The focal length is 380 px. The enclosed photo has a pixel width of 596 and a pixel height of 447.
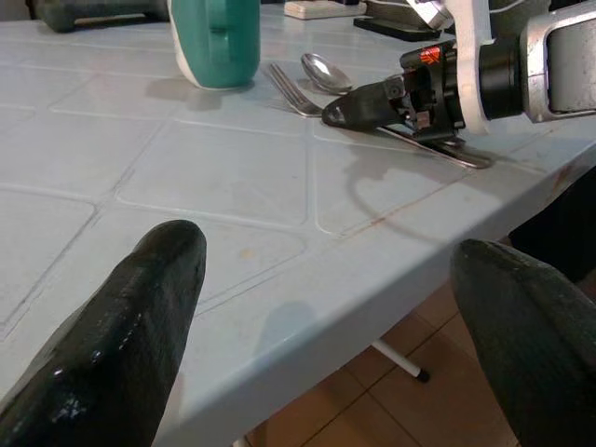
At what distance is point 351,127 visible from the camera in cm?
29.2

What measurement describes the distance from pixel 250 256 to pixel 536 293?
0.128 metres

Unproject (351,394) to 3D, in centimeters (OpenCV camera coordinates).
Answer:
(11.7, 40.6, 89.0)

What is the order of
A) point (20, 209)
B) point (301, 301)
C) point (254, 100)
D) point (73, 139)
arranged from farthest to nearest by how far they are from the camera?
point (254, 100) > point (73, 139) > point (20, 209) > point (301, 301)

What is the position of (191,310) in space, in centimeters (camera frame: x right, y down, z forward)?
(-2.7, 2.2, 9.4)

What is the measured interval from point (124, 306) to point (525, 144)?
316mm

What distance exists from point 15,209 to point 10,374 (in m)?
0.107

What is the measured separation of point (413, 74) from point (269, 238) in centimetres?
14.3

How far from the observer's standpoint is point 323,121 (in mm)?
305

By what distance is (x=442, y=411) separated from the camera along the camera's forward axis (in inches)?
33.96

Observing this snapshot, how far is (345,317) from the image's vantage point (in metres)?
0.157

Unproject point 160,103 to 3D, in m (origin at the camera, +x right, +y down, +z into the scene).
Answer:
(-0.123, -0.103, 0.328)

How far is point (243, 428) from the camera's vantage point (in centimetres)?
14.2

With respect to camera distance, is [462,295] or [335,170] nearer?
[462,295]

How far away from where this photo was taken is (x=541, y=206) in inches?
10.67

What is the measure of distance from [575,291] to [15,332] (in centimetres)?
17.3

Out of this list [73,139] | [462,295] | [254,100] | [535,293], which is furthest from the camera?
[254,100]

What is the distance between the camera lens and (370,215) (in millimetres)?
210

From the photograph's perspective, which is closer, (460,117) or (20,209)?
(20,209)

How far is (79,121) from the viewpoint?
29.3cm

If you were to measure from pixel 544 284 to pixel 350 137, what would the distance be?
0.229 meters

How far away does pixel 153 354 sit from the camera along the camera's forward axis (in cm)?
6.9

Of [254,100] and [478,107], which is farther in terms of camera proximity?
[254,100]
